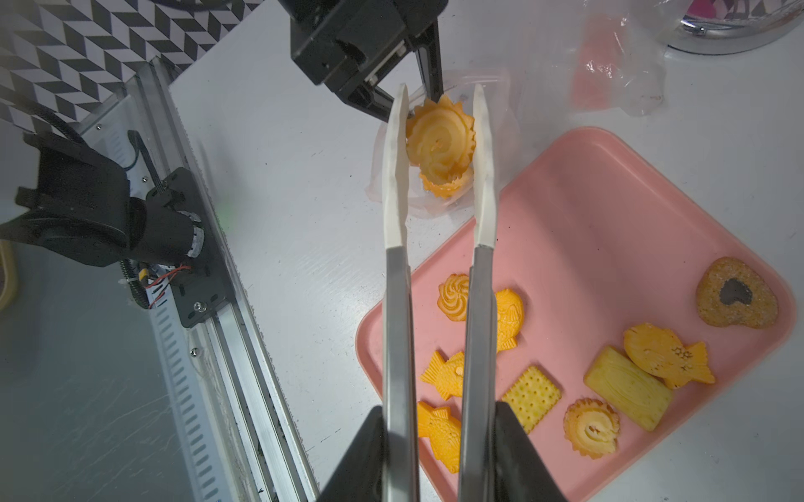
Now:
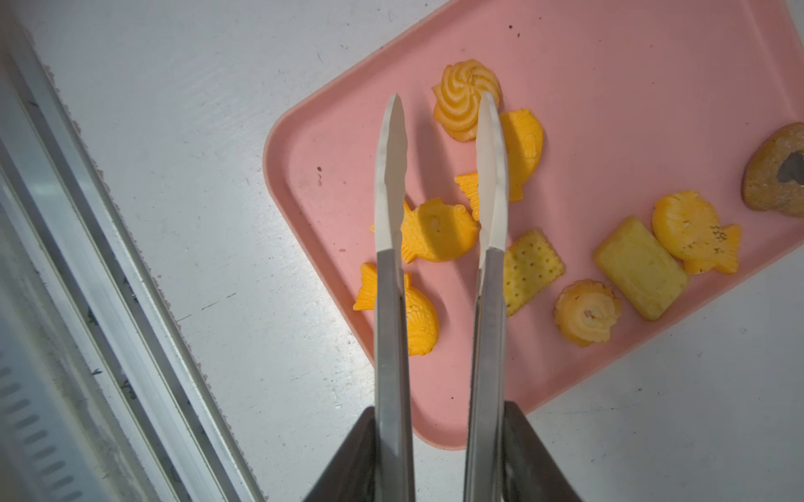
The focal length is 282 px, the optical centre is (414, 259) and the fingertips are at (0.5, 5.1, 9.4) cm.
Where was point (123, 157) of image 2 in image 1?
[282, 348]
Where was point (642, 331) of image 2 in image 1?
[645, 440]
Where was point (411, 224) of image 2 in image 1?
[445, 373]
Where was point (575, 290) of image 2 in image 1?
[575, 410]
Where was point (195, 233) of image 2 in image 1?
[318, 389]
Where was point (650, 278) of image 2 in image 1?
[635, 395]
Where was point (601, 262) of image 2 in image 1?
[590, 384]
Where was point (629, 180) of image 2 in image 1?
[598, 317]
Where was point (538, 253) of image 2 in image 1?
[538, 384]
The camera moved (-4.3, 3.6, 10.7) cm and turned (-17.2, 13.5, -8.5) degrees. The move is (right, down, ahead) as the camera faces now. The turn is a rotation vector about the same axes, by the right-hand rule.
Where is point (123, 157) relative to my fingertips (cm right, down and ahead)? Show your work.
In image 1: (282, 348)
Lens distortion: small, but non-square pixels can throw off triangulation
Depth by eye: about 18.6 cm
Right of the camera: about -19.4 cm
Down from the camera: about -6.3 cm
From the fingertips = (right, down, depth) - fingertips = (-19.4, -6.3, 18.6) - (0.5, 5.1, 9.4) = (-19.9, -11.4, 9.2) cm
Between the fingers? no
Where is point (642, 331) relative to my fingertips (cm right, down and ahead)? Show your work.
In image 1: (645, 440)
Lens distortion: small
Corrected for the turn = (645, 440) rotated by (17.2, -13.5, 8.5) degrees = (514, 342)
Shift in x = 514 - 642 = -128 px
Pixels from centre = 514 - 414 = 100 px
Depth = (focal length * move right - pixels from centre * move ahead) / shift = (282 * (-4.3) - 100 * 10.7) / (-128) = (-1212.6 - 1070) / (-128) = -2282.6 / (-128) = 17.8 cm
Right of the camera: about 14.4 cm
Down from the camera: about 4.2 cm
From the fingertips = (right, down, depth) - fingertips = (14.4, 4.2, 17.8) - (0.5, 5.1, 9.4) = (13.9, -0.9, 8.4) cm
Between the fingers? no
